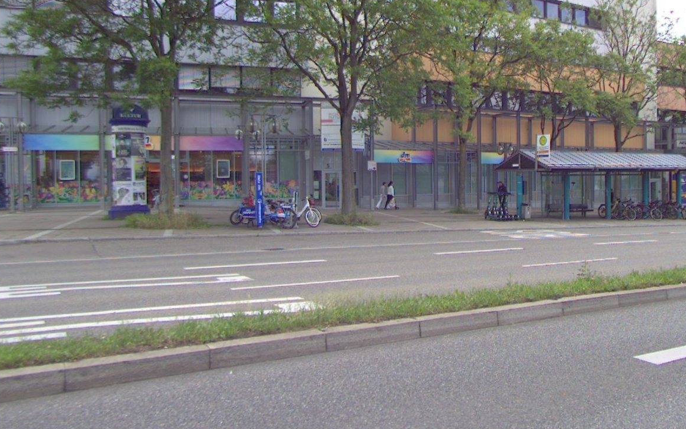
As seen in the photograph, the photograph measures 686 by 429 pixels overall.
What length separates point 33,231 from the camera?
1652cm

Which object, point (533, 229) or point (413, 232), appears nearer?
point (413, 232)

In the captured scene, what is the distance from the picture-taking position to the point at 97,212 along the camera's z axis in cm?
2373

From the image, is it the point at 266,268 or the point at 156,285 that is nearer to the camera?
the point at 156,285

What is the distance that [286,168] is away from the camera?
33.1 metres

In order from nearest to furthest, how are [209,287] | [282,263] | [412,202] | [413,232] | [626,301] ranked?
[626,301]
[209,287]
[282,263]
[413,232]
[412,202]

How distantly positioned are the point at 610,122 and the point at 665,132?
33.2ft

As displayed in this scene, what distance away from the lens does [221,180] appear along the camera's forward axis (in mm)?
32223

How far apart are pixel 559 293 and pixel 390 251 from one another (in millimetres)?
7190

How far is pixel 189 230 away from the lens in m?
17.5

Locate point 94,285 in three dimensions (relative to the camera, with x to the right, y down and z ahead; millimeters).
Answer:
(-3622, 994, 8885)

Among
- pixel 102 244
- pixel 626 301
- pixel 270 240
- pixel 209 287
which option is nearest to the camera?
pixel 626 301

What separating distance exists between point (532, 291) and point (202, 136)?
2504 centimetres

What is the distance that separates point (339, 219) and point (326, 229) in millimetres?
3021

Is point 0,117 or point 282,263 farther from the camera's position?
point 0,117

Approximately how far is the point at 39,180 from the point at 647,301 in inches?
1171

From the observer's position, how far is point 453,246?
48.1 feet

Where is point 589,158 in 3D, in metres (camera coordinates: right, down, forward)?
(12.42, -2.72, 28.14)

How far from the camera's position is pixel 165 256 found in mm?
13164

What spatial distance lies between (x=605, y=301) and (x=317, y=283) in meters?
4.02

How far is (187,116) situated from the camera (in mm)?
31531

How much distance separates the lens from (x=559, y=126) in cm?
4169

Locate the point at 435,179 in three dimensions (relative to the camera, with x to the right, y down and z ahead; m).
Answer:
(5.44, -2.01, 33.81)
